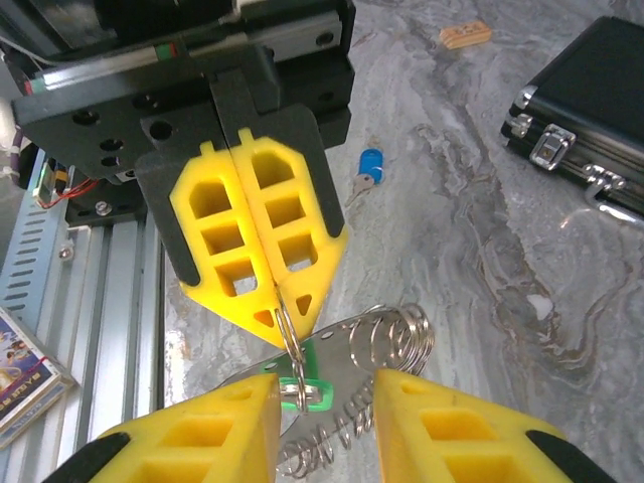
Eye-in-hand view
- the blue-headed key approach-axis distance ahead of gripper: 12.3 inches
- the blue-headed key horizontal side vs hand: right
